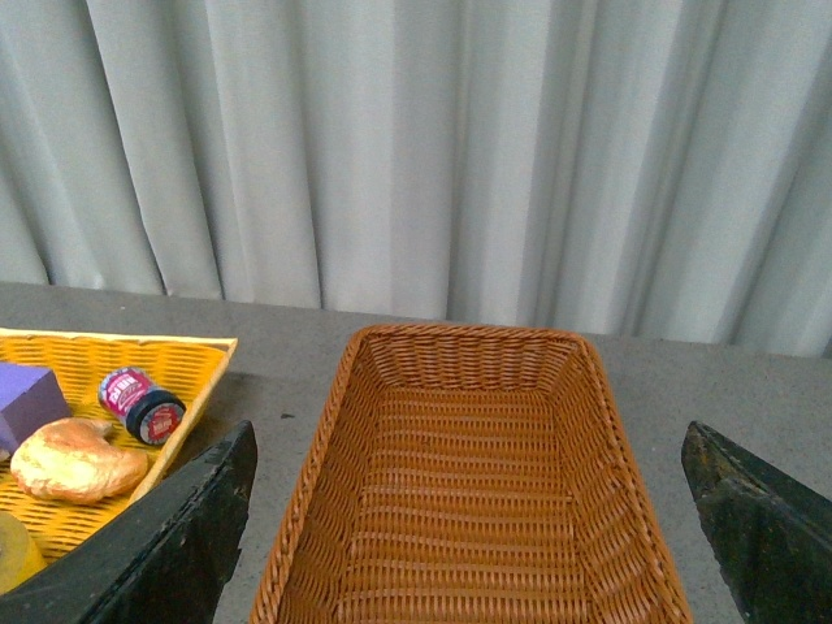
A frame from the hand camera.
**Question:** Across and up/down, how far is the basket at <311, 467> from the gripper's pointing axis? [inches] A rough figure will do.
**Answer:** 3 inches to the left, 8 inches down

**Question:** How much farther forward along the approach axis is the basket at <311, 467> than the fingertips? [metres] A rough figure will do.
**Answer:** 0.19 metres

